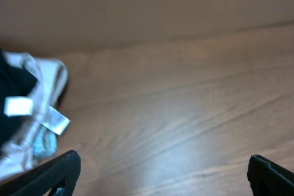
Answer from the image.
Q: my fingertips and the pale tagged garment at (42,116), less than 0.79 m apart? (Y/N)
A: Y.
